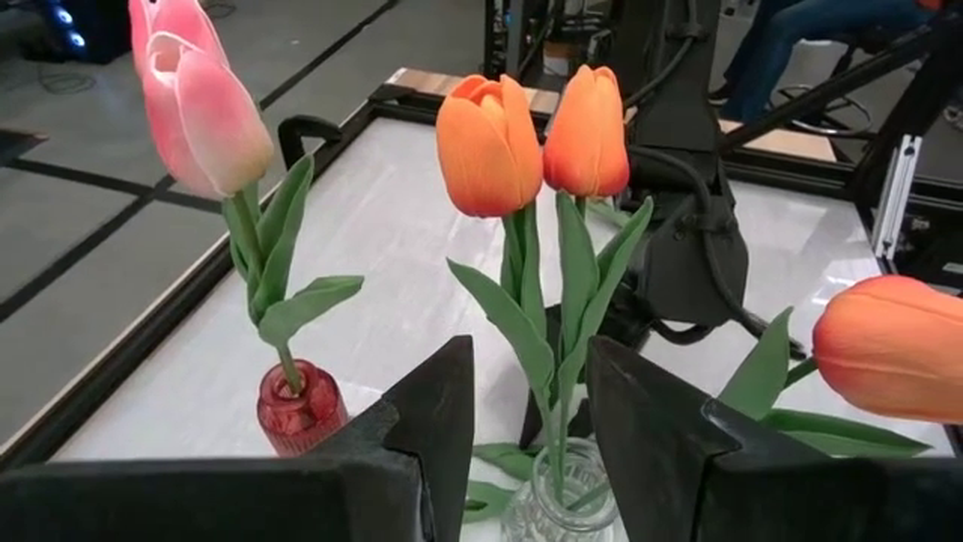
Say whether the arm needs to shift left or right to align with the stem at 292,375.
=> left
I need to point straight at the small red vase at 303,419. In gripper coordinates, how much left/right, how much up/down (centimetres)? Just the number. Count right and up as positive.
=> [-12.4, -13.0]
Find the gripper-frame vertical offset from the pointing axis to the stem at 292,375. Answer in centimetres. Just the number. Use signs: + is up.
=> -9.8
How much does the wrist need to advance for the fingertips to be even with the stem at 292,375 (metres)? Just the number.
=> 0.153
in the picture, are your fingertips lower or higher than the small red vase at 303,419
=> higher
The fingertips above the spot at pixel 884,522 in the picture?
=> yes
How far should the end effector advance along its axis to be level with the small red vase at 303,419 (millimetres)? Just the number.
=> 154
